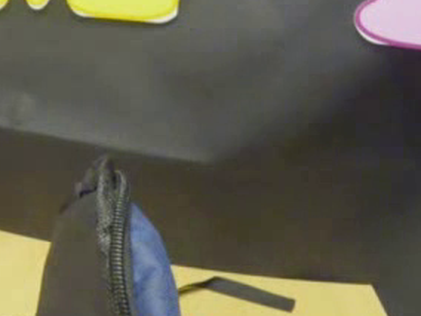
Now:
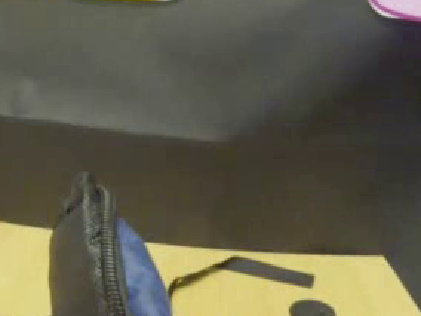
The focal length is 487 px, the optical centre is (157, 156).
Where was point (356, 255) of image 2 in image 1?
[341, 282]
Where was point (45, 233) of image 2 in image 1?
[33, 240]
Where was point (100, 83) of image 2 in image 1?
[93, 100]
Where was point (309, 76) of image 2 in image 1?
[295, 100]
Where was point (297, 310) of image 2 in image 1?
out of view
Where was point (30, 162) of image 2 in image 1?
[24, 173]
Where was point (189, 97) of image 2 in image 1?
[177, 117]
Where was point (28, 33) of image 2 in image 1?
[30, 49]
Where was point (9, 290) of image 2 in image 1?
out of view
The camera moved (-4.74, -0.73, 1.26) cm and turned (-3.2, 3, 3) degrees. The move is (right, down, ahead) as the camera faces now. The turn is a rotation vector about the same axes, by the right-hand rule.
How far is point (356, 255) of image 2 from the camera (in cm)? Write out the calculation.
Match in image 1: (341, 282)
Lens distortion: too large to triangulate
Depth by eye ≈ 62.6 cm
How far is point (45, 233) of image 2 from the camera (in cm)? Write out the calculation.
Match in image 1: (33, 240)
Lens distortion: too large to triangulate
Depth by eye ≈ 65.3 cm
